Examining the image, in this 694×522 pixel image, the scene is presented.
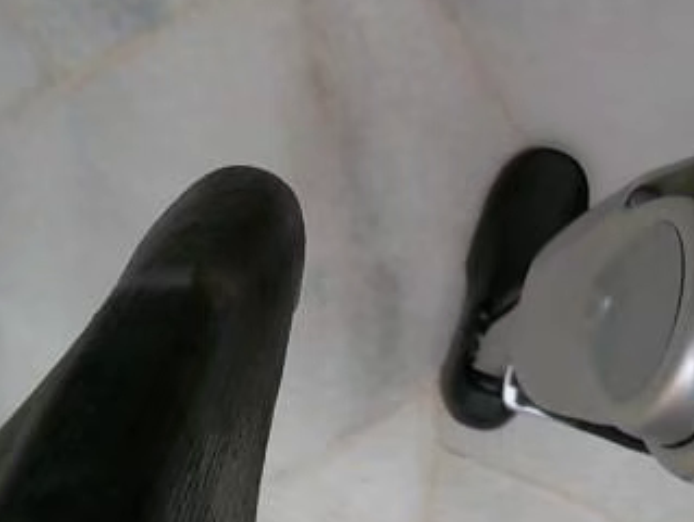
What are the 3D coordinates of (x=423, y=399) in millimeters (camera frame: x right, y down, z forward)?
(55, 98, 637)

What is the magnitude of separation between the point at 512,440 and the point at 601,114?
0.243 metres

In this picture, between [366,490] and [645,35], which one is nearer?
[645,35]

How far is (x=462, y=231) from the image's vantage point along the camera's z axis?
24.15 inches

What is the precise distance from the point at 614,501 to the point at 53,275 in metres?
0.430

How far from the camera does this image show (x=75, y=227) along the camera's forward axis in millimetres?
633

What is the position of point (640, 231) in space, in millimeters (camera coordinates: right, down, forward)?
(97, -9, 282)

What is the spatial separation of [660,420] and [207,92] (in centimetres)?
43.4

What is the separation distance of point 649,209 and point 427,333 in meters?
0.356

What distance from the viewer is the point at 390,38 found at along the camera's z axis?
1.941 ft

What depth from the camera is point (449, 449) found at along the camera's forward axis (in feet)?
2.112

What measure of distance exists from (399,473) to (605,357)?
15.13 inches

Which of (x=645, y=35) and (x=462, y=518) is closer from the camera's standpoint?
(x=645, y=35)

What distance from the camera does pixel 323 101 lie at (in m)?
0.602

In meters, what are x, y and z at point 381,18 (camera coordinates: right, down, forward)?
(0.023, -0.164, 0.589)

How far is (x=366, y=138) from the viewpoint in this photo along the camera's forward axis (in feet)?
1.989

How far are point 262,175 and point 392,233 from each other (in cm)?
51.5

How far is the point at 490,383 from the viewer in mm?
609

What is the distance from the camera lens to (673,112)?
58.7cm

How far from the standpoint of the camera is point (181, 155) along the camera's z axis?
61.8 cm

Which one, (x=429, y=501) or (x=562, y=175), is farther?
(x=429, y=501)
